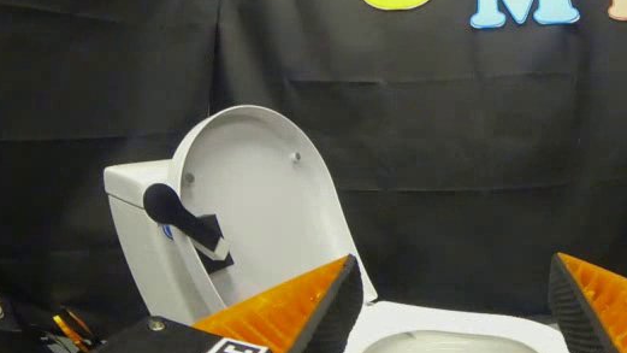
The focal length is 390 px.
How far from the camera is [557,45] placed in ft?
3.21

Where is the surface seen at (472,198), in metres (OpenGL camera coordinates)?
(0.473, -0.086, -1.133)

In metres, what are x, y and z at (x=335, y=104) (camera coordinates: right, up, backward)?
(0.067, 0.266, -1.268)

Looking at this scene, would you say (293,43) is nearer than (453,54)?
No

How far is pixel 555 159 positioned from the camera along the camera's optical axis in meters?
1.02

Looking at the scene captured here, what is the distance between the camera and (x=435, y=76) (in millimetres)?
1147

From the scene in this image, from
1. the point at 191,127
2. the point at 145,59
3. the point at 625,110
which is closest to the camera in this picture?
the point at 625,110

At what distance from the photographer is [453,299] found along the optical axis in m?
1.21

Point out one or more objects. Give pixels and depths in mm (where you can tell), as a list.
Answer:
- lid (262, 201): 606 mm
- tank (135, 201)

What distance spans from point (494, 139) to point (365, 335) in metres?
0.80

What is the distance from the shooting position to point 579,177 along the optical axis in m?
1.00

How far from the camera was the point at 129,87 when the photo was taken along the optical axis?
112.9 centimetres

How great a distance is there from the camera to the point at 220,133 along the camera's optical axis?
543mm

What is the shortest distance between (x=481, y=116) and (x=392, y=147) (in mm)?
300

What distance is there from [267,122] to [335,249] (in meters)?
0.28

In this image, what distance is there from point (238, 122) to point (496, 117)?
83.8cm

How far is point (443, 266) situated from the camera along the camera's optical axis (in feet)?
3.93

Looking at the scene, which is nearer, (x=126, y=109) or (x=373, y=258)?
(x=126, y=109)
